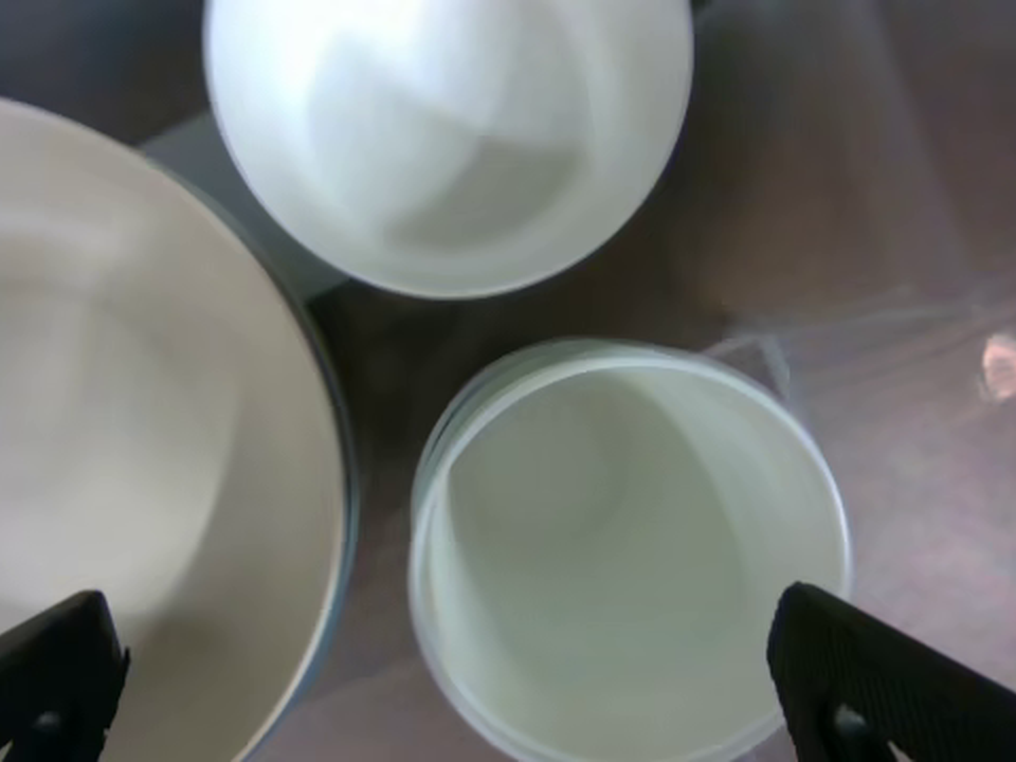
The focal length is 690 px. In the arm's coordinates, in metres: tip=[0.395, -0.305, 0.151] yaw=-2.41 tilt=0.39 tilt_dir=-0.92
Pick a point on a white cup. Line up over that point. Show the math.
White cup: at (627, 504)
Spot straight below the gripper: (437, 450)
Gap right in the picture ~ 0.064 m
Gap up in the picture ~ -0.016 m
Picture right, in the arm's axes = (cos(yaw), sin(yaw)) = (cos(-2.41), sin(-2.41)) = (-0.744, -0.668)
Picture up, in the arm's axes = (-sin(yaw), cos(yaw)) = (0.668, -0.744)
Move = gap right * picture right + gap up * picture up = 0.064 * (-0.744, -0.668) + (-0.016) * (0.668, -0.744) = (-0.058, -0.031) m
Target = tip + move = (0.395, -0.305) + (-0.058, -0.031) = (0.337, -0.336) m
Distance to move = sqrt((-0.058)**2 + (-0.031)**2) = 0.066 m
Lined up before the move (within 0.02 m)? 0.066 >= 0.02, so no
